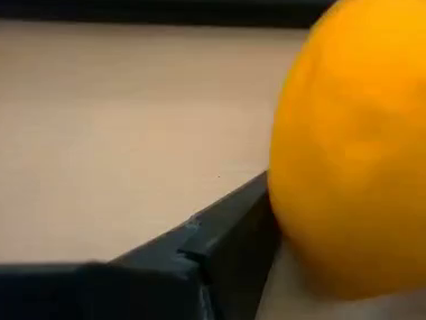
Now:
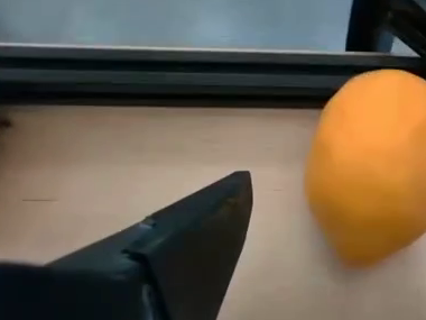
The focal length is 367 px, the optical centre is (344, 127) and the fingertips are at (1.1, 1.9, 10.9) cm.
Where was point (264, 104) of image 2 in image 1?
[204, 22]
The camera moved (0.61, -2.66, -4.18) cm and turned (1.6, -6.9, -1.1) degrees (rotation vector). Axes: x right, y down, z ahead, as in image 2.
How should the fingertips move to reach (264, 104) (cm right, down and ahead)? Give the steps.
Match in image 1: (204, 22)
Lens distortion: small
Without the rotation = (204, 22) rotated by (-1.6, 6.9, 1.1) degrees = (255, 35)
Shift in y = 35 - 104 = -69 px
Pixels from centre = 35 - 127 = -92 px
Depth = (focal length · move down - pixels from centre · move ahead) / shift = (367 · (-2.66) - (-92) · (-4.18)) / (-69) = (-976.22 - 384.56) / (-69) = -1360.78 / (-69) = 19.7 cm
Right of the camera = (x - centre x) · depth / focal length = (264 - 344) · 19.7 / 367 = -4.3 cm
Down from the camera = (y - centre y) · depth / focal length = (104 - 127) · 19.7 / 367 = -1.2 cm
Offset = (right, down, depth) - fingertips = (-4.3, -1.2, 19.7) - (1.1, 1.9, 10.9) = (-5.4, -3.1, 8.8) cm
Between the fingers? no
